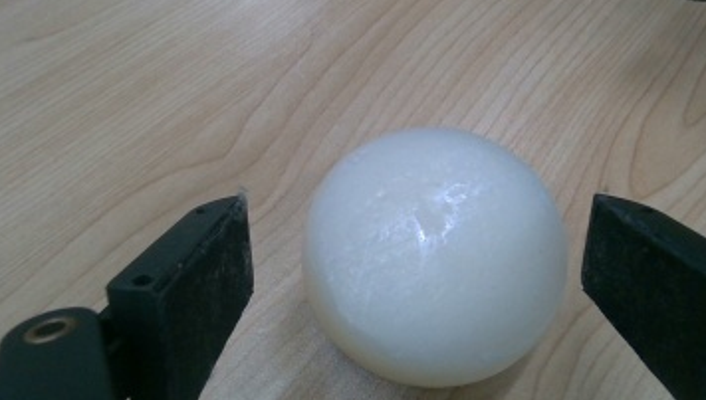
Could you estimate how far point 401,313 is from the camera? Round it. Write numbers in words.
Four inches
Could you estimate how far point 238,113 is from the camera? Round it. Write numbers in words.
Six inches
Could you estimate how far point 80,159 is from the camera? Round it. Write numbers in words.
Six inches
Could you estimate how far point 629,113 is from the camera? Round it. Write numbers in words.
Six inches
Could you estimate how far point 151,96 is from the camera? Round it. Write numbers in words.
Seven inches
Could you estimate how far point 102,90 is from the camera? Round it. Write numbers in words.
Seven inches
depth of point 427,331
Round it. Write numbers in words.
Four inches
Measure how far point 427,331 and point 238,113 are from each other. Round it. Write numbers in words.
Four inches
